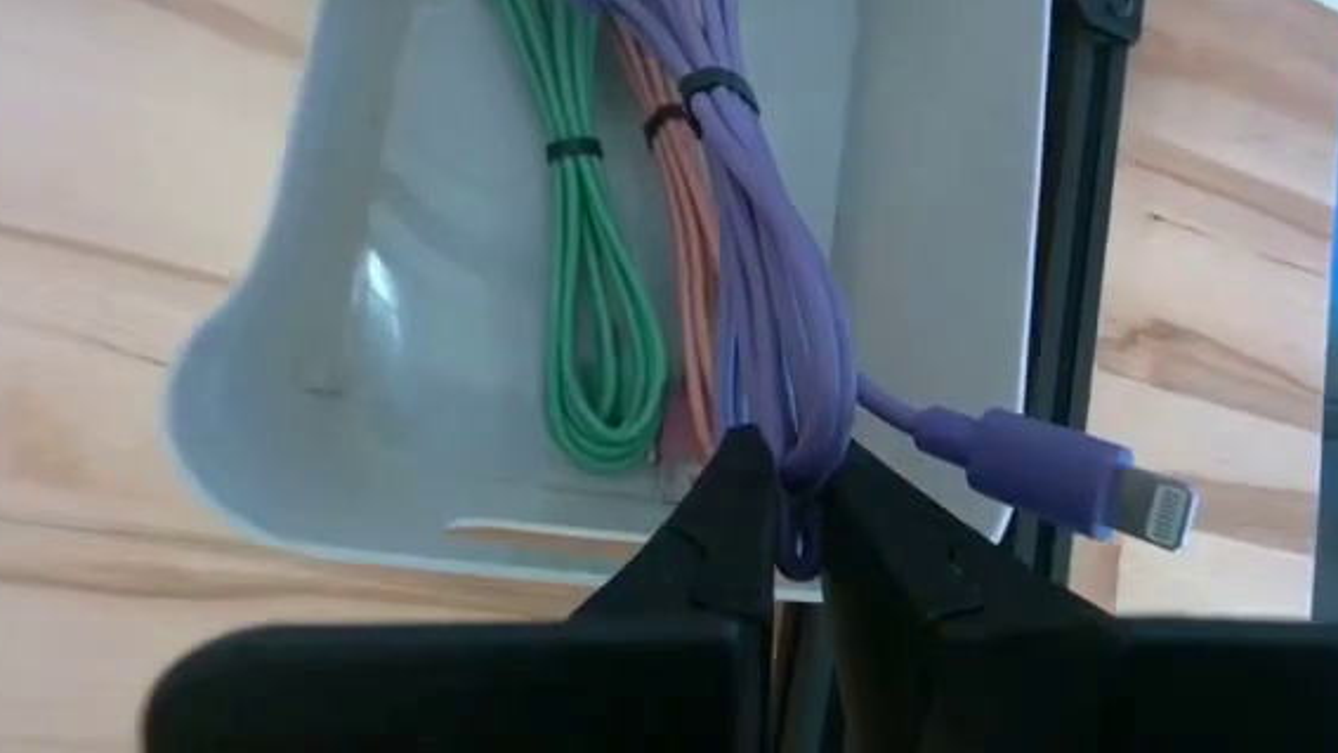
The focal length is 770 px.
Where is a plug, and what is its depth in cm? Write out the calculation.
Position in the image: (1053, 470)
Edge pixels: (1038, 512), (1068, 428)
Span in pixels = sqrt((1068 - 1038)**2 + (512 - 428)**2) = 89 px
Physical span ~ 1.1 cm
Distance from the camera = focal length * physical span / span in pixels = 770 * 1.1 / 89 = 9.5 cm
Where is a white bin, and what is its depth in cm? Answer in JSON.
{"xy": [355, 402], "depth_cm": 18.1}
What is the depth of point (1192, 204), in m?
0.270
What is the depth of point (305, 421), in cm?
17.0
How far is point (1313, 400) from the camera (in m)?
0.277
